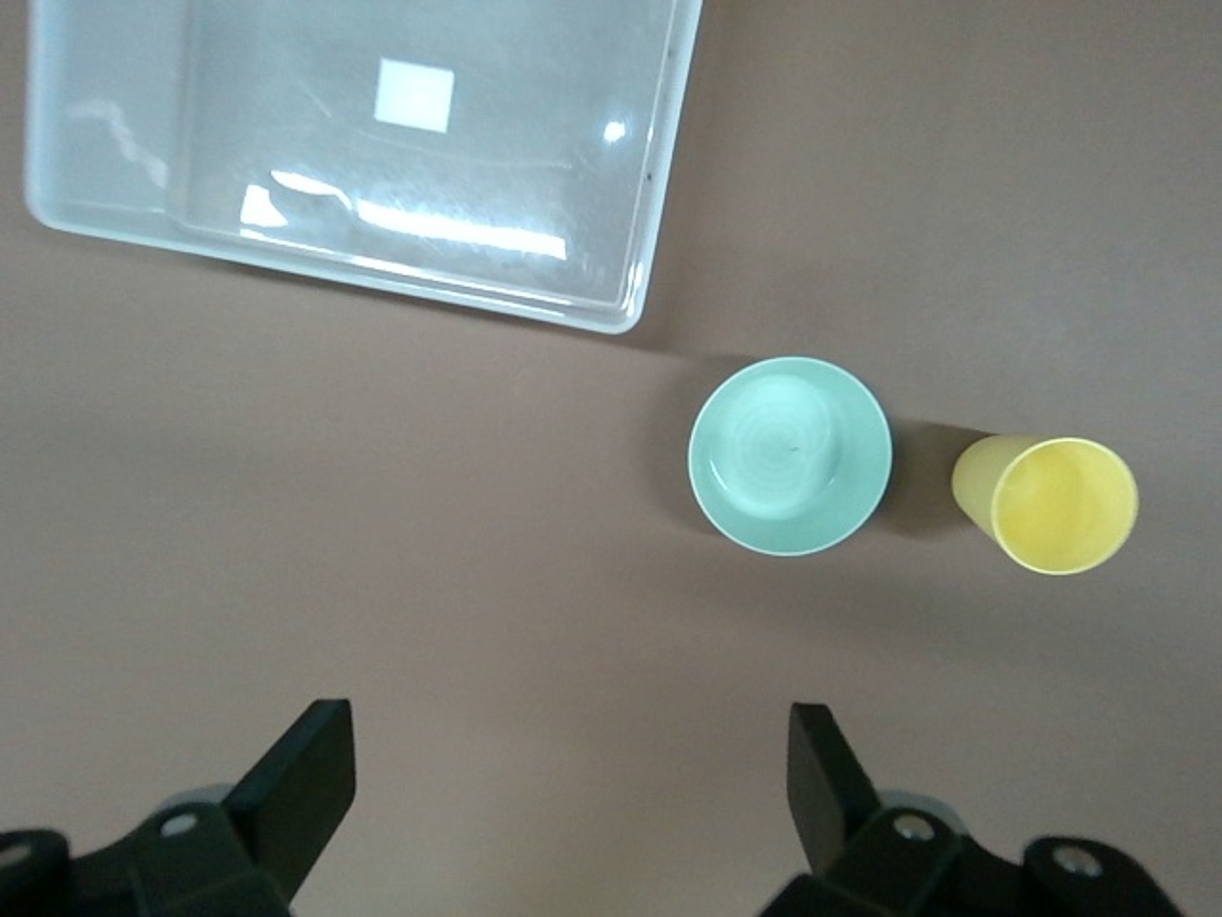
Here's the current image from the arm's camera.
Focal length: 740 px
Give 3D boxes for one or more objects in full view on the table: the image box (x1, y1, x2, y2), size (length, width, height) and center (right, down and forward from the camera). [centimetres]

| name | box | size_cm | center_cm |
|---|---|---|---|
| yellow cup | [953, 436, 1138, 575] | [7.8, 7.5, 7.9] | [24.9, 2.2, 43.7] |
| turquoise bowl | [689, 357, 892, 556] | [11.8, 11.5, 3.4] | [10.9, -0.2, 46.2] |

